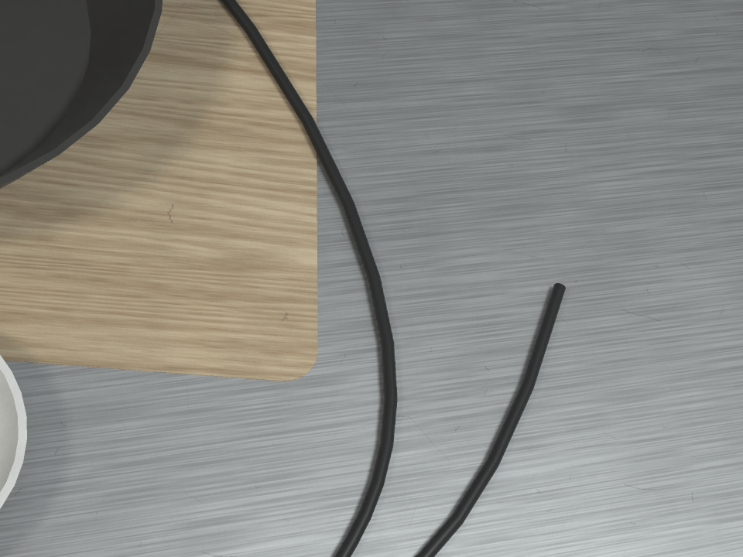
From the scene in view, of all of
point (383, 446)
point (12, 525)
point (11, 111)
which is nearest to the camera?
point (12, 525)

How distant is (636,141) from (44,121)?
10.20 inches

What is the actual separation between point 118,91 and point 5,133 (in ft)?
0.19

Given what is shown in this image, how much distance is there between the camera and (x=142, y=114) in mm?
654

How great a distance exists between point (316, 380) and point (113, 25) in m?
0.17

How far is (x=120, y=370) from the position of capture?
1.941 ft

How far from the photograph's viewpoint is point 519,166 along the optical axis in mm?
681

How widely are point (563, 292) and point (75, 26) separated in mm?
233

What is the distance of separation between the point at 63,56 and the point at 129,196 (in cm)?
7.1

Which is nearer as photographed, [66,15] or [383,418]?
[383,418]

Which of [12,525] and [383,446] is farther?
[383,446]

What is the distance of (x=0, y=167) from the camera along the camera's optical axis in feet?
2.04

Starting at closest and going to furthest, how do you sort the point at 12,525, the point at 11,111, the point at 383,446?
the point at 12,525 → the point at 383,446 → the point at 11,111

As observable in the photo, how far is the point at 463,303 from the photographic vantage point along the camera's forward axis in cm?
63.9

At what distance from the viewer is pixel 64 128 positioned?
62.1cm

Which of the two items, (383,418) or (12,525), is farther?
(383,418)

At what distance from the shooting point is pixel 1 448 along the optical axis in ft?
1.81

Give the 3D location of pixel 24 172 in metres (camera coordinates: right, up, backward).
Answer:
(-0.127, 0.039, -0.574)

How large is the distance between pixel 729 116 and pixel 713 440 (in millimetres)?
169

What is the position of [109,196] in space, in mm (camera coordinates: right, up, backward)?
(-105, 33, -630)

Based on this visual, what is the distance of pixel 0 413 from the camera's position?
0.56 m

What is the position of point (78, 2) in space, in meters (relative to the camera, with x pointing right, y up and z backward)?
(-0.125, 0.118, -0.672)

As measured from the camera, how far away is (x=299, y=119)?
0.67m
